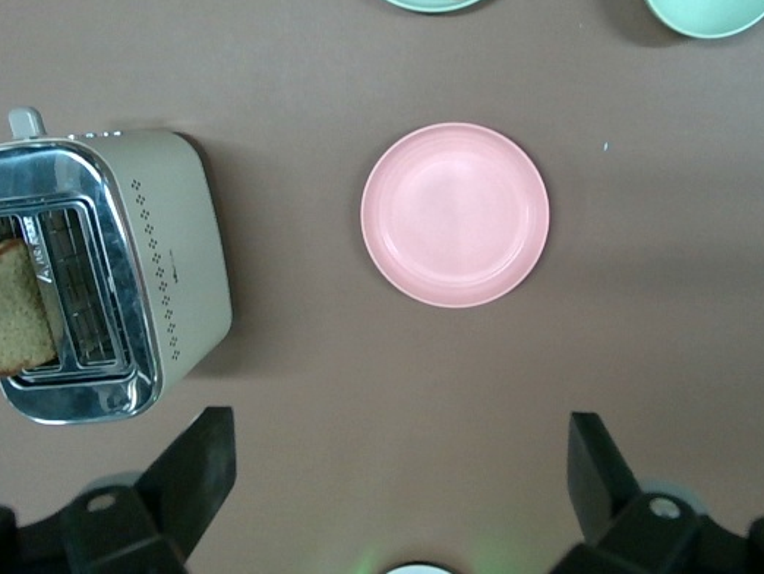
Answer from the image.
Width of the pink plate please.
Best guess: 0.200 m.

How far off is the pink plate from whoever took this picture?
0.618 m.

